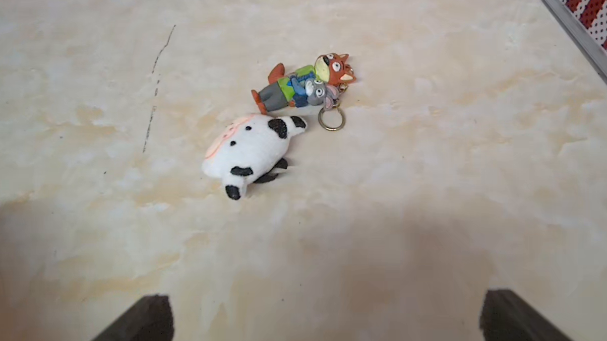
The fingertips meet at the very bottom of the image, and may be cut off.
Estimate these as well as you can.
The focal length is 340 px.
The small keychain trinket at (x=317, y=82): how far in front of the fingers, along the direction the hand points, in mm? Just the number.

180

